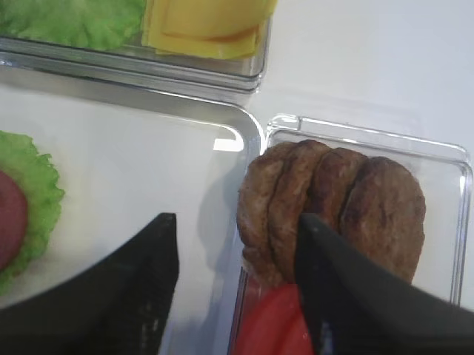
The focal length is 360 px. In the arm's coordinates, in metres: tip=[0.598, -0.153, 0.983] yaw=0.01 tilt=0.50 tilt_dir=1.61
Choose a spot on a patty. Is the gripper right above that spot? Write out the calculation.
Patty: at (286, 205)
Spot straight below the gripper: (239, 228)
Offset right in the picture ≈ 0.027 m
Offset up in the picture ≈ 0.014 m
Picture right, in the arm's axes = (cos(yaw), sin(yaw)) = (cos(0.01), sin(0.01)) = (1.000, 0.010)
Picture up, in the arm's axes = (-sin(yaw), cos(yaw)) = (-0.010, 1.000)
Move = offset right · picture right + offset up · picture up = 0.027 · (1.000, 0.010) + 0.014 · (-0.010, 1.000) = (0.027, 0.014) m
New position = tip + move = (0.598, -0.153) + (0.027, 0.014) = (0.625, -0.139) m
Distance to move = √(0.027² + 0.014²) = 0.030 m
Lined up (within 0.02 m)? 0.030 ≥ 0.02, so no
